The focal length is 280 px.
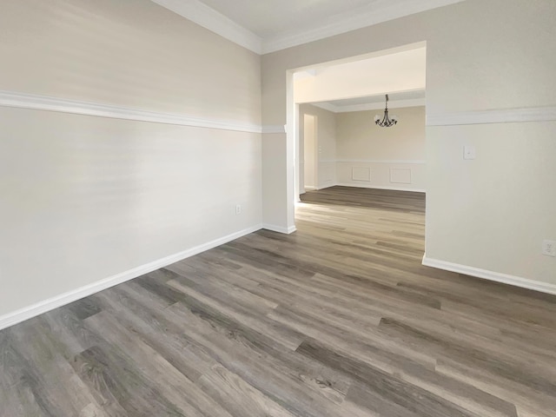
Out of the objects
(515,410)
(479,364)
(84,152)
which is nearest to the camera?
(515,410)

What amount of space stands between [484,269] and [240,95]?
323cm

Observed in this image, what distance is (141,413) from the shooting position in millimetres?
1202

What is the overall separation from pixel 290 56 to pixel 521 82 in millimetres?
2422

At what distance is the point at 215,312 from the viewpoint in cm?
199

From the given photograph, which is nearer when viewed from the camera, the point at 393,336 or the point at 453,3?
the point at 393,336

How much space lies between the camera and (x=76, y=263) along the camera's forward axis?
7.11 ft

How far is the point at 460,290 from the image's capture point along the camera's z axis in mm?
2289

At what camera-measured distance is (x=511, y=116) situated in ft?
7.50

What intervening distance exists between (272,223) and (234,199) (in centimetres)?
74

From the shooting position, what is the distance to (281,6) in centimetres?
289

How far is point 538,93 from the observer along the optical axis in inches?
86.0

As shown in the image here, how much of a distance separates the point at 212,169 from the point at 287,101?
140 cm

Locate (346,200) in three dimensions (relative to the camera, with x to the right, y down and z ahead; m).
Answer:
(1.63, -0.20, 6.68)

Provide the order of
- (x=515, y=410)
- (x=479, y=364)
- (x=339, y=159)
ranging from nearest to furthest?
(x=515, y=410) → (x=479, y=364) → (x=339, y=159)

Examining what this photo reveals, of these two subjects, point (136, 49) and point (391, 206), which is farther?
point (391, 206)

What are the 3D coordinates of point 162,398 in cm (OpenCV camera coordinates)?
(-53, 87, 128)

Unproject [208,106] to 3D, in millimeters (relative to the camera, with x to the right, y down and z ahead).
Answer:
(-774, -1143, 3135)

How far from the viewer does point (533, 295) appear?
2207 millimetres

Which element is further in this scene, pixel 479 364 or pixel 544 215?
pixel 544 215

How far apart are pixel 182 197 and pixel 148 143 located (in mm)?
636

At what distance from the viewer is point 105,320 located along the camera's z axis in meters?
1.90

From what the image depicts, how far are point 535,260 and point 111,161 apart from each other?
3.58 m
